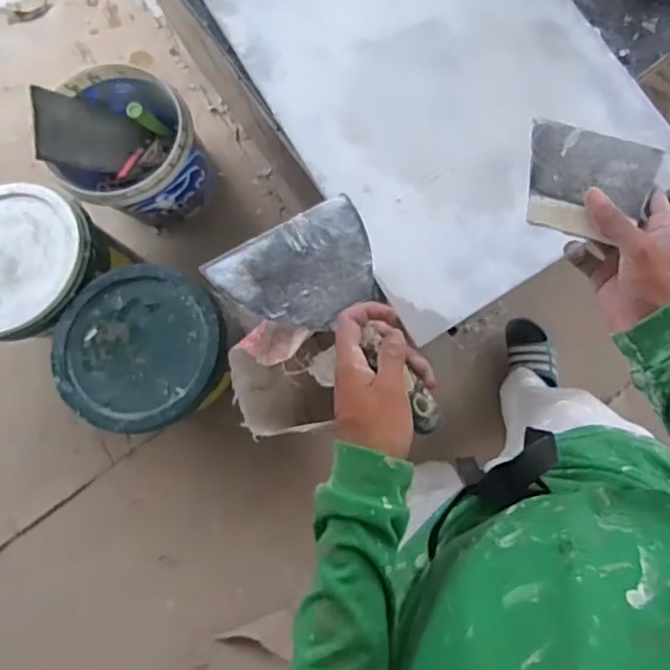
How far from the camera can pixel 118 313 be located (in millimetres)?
1203

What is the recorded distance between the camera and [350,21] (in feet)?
2.29

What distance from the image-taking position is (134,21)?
1586 mm

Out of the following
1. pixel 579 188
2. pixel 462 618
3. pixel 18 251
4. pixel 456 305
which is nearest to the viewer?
pixel 462 618

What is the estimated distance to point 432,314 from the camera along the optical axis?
0.65 meters

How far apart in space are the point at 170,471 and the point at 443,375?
675 millimetres

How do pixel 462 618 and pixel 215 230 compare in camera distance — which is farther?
pixel 215 230

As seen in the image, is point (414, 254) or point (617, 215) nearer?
point (617, 215)

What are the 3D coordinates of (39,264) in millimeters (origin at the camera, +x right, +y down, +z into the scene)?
(-553, -146, 1198)

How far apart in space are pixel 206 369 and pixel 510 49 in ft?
2.56

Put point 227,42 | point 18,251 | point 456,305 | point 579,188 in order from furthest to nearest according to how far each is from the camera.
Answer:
1. point 18,251
2. point 227,42
3. point 456,305
4. point 579,188

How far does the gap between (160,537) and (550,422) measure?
3.664ft

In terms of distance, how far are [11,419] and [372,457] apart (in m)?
1.34

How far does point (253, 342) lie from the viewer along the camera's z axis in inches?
42.16

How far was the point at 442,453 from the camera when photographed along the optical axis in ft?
4.66

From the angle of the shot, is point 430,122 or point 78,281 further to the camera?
point 78,281

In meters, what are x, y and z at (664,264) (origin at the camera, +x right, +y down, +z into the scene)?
(0.232, -0.049, 0.387)

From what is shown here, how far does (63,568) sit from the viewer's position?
1502mm

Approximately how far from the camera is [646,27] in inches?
26.42

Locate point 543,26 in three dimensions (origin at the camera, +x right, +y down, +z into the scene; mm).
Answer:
(263, -391, 666)

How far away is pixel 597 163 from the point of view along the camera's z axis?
1.435ft

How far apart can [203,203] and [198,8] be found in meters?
0.76

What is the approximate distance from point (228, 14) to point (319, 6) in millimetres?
115
